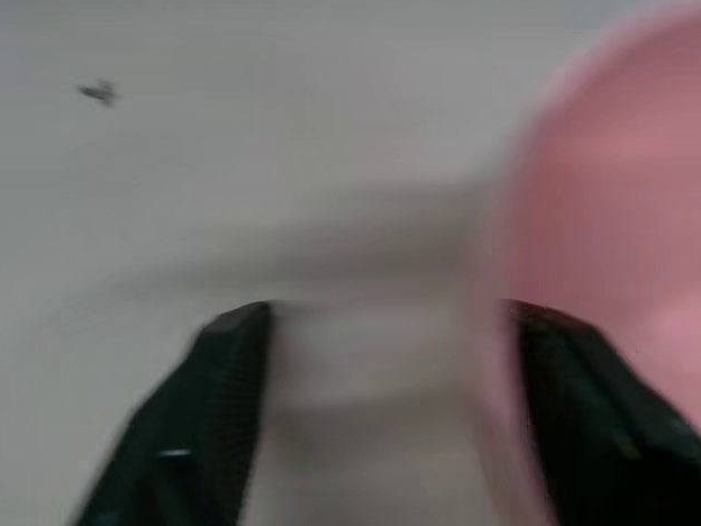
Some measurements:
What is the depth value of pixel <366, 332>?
110 millimeters

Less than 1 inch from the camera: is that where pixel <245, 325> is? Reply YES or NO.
NO

